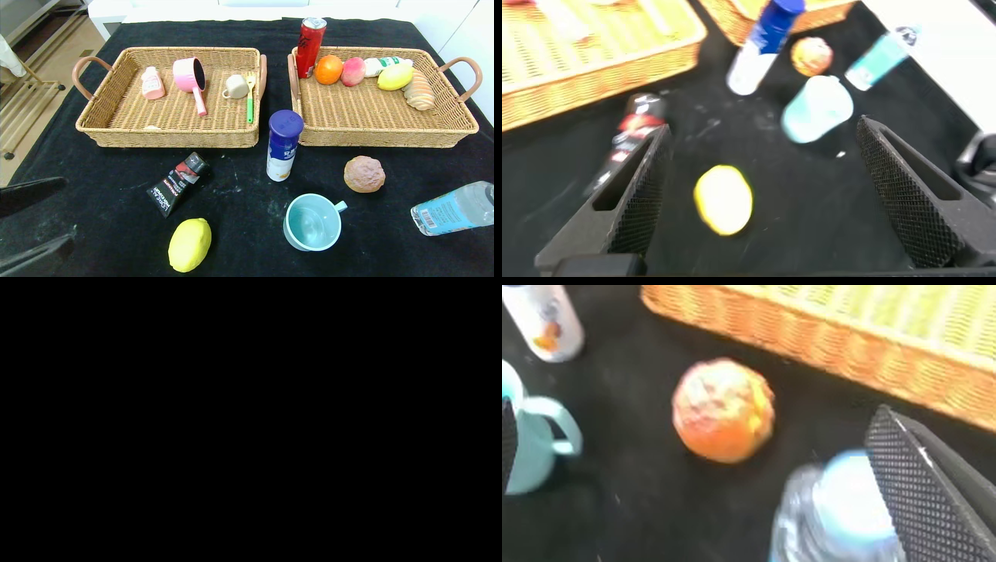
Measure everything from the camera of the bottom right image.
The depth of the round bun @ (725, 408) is 13.7 inches.
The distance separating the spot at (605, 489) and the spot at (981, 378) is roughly 11.0 inches.
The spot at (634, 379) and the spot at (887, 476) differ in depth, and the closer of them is the spot at (887, 476).
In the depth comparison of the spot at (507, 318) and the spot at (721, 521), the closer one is the spot at (721, 521).
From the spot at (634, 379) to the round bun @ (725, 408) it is 4.6 inches.
